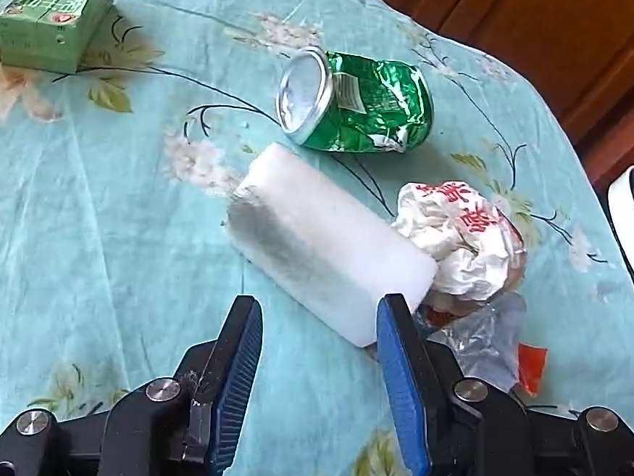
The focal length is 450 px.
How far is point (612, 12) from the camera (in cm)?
73.0
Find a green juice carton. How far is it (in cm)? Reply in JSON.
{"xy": [48, 24], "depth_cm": 18.6}
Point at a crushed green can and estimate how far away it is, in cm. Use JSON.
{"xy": [342, 102], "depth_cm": 24.6}
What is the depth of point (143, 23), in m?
0.260
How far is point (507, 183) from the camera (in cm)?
31.8
